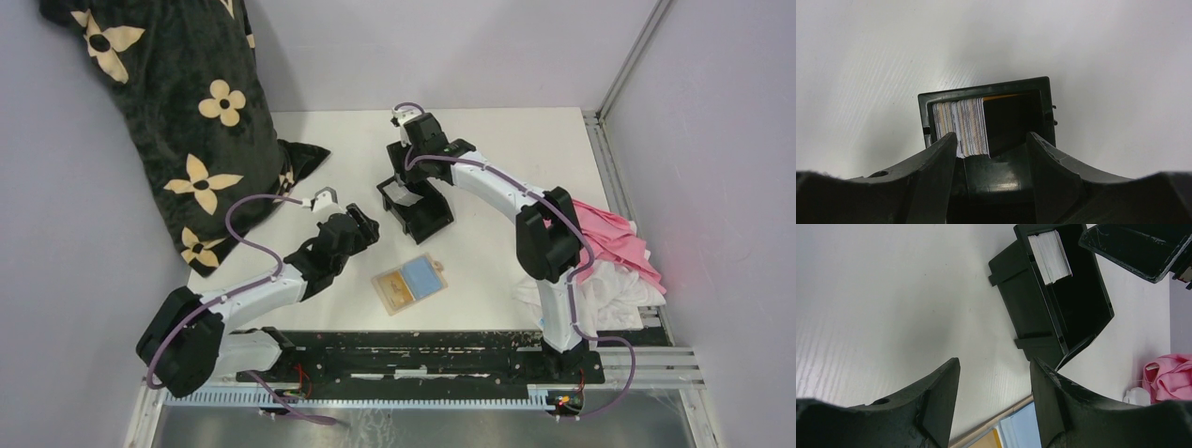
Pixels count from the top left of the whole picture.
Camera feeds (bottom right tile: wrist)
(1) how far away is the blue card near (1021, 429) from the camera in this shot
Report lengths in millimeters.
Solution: 261 millimeters, roughly.
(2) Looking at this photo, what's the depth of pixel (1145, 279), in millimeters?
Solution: I'd say 145 millimeters.
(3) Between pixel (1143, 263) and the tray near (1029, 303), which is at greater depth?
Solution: the tray near (1029, 303)
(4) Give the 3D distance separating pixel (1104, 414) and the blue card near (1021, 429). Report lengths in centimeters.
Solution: Around 23.7 centimeters.
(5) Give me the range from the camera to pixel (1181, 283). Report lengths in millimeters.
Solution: Somewhere near 649 millimeters.
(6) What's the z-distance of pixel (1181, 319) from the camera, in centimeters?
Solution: Somewhere near 62.8 centimeters.
